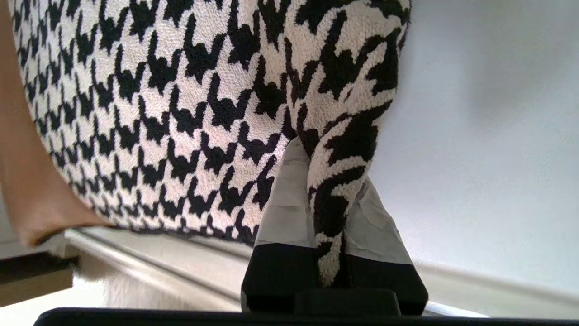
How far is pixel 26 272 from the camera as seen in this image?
57.7 cm
